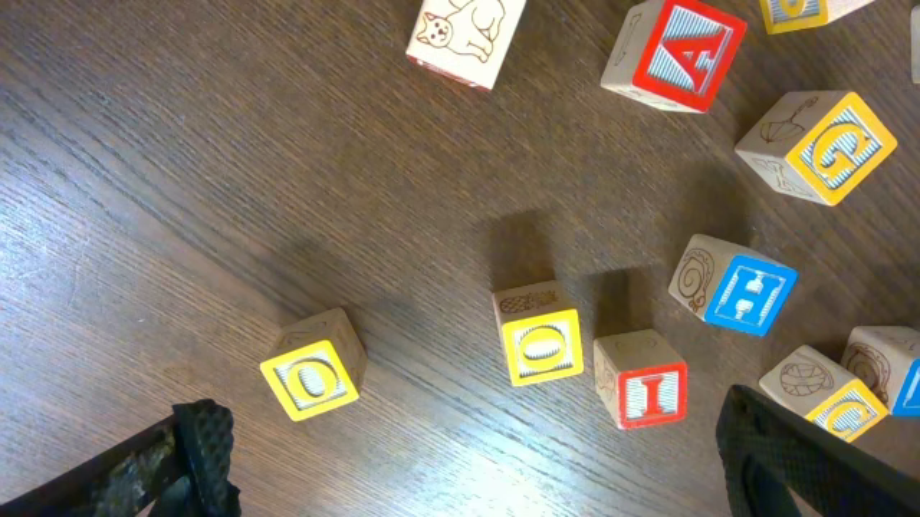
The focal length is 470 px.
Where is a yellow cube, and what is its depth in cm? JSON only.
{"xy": [535, 309], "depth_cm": 18.8}
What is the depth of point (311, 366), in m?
0.182
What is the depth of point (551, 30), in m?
0.181
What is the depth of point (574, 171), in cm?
19.9
